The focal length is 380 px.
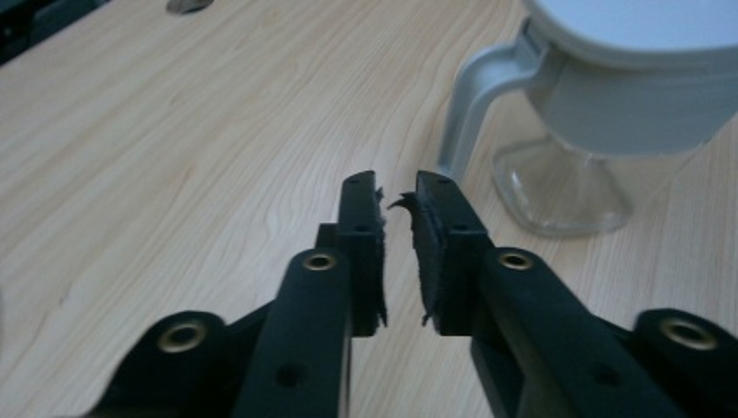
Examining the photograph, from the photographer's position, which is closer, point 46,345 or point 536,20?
point 536,20

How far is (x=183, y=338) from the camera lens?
0.06m

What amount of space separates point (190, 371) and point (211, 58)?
32.3 cm

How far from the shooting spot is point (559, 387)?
0.162 feet

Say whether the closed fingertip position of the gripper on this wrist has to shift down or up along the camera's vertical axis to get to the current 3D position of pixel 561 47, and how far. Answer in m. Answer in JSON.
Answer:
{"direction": "up", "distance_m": 0.062}

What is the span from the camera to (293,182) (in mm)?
239

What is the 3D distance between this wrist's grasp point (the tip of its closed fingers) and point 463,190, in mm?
125

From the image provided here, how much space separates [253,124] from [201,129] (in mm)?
38

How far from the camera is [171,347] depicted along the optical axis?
2.31 inches

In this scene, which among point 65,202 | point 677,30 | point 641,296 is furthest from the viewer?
point 65,202

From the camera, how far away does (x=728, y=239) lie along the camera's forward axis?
20.0 centimetres

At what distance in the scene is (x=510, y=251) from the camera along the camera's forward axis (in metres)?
0.08

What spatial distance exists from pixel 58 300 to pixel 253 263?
0.346 feet

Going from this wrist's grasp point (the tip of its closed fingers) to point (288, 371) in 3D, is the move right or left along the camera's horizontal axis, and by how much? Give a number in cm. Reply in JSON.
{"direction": "left", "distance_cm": 2.1}

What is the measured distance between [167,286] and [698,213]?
295 mm

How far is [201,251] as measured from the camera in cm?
21.4

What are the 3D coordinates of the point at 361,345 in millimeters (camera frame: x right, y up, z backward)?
(-4, -65, -180)

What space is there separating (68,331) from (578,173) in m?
0.29

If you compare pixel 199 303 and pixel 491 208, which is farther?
pixel 491 208

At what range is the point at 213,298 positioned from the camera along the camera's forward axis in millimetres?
198

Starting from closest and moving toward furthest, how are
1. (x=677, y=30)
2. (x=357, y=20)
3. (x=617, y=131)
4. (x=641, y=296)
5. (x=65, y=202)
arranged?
(x=677, y=30) < (x=617, y=131) < (x=641, y=296) < (x=65, y=202) < (x=357, y=20)

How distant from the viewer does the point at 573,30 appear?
13.2cm

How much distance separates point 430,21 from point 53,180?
31.4 centimetres

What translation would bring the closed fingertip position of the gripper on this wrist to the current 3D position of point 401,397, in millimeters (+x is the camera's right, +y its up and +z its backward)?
(4, -82, -56)

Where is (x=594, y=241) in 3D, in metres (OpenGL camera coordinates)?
(0.122, -0.017, -0.204)

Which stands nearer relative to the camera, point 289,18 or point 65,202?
point 65,202

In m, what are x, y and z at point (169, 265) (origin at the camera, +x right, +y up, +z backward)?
(-0.112, -0.031, -0.210)
